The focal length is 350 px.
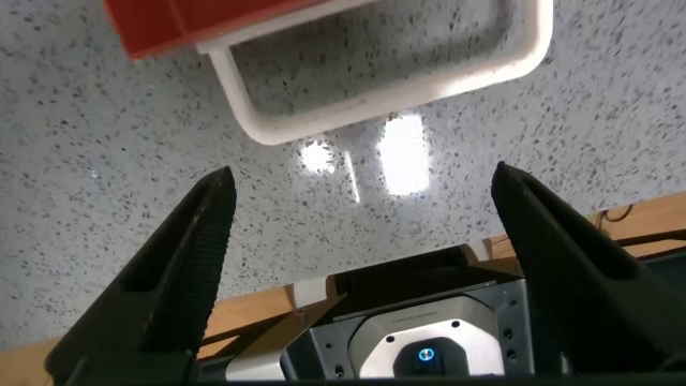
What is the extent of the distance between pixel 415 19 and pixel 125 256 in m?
0.230

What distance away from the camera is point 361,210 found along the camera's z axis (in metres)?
0.223

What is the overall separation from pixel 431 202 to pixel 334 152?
7.1 cm

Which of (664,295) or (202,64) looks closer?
(664,295)

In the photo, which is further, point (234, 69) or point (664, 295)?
point (234, 69)

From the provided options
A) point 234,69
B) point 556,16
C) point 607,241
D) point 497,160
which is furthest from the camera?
point 497,160

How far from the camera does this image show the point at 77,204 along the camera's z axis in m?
0.212

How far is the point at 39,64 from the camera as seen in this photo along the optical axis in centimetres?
17.9

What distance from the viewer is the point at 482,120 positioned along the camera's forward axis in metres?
0.202

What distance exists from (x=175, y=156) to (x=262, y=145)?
5.2 centimetres

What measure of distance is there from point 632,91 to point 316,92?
0.183m

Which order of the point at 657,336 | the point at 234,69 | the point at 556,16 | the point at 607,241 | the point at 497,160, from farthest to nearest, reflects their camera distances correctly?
the point at 497,160 → the point at 556,16 → the point at 234,69 → the point at 607,241 → the point at 657,336

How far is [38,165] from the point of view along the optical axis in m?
0.201

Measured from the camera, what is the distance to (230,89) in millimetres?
157

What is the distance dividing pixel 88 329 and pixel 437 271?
1.058ft

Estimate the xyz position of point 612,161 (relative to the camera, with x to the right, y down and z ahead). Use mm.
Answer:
(174, -19, 216)

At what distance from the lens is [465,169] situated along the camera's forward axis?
214 mm

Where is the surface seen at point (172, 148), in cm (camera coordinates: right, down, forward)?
(-9.6, -2.5, 20.1)

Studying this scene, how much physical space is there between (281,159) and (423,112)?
3.44 inches

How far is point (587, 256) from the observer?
8.1cm

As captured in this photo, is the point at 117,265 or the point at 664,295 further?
the point at 117,265

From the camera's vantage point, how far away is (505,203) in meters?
0.113

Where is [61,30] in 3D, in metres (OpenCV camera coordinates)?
(-0.139, -0.081, 0.173)
